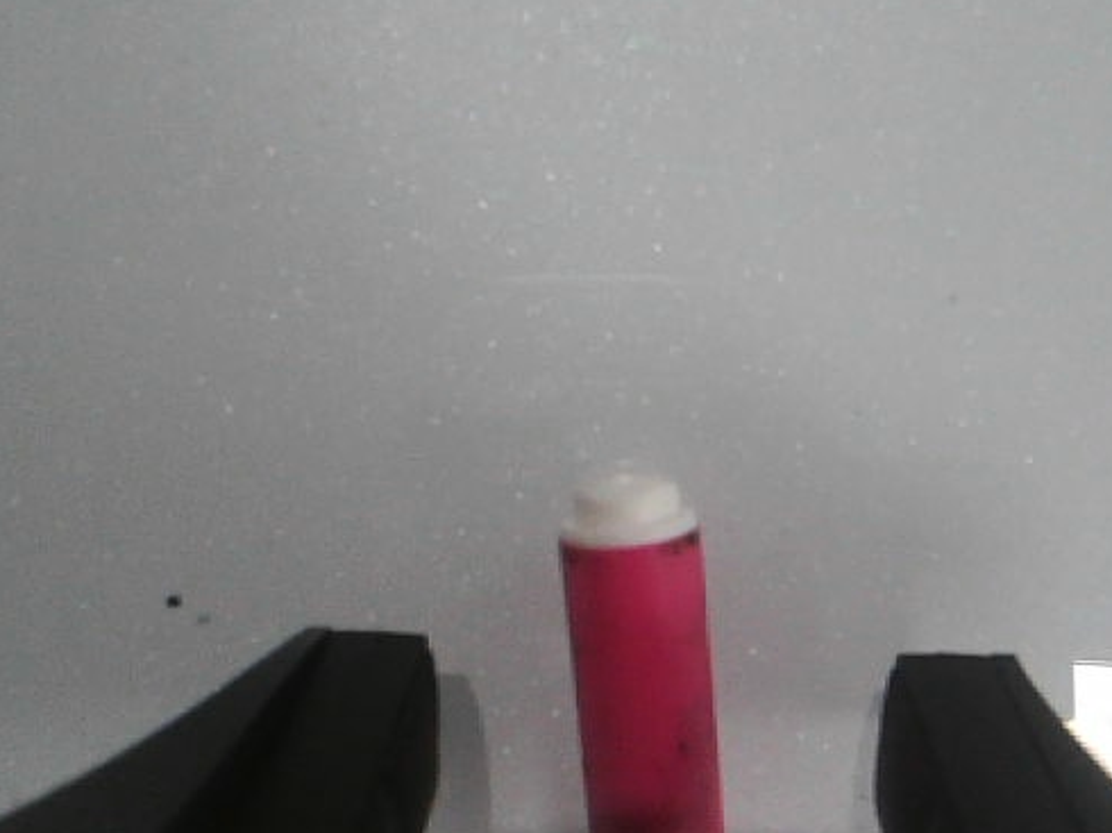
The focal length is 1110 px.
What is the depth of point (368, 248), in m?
0.13
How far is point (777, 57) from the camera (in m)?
0.13
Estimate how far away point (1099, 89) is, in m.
0.13
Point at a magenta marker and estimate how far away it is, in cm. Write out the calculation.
Pixel: (632, 539)
Opposite edges: (586, 775), (714, 763)
Size in pixels = sqrt((714 - 586)^2 + (775 - 763)^2) = 129 px
True size: about 1.5 cm
Depth = focal length * true size / size in pixels = 1110 * 1.5 / 129 = 12.9 cm
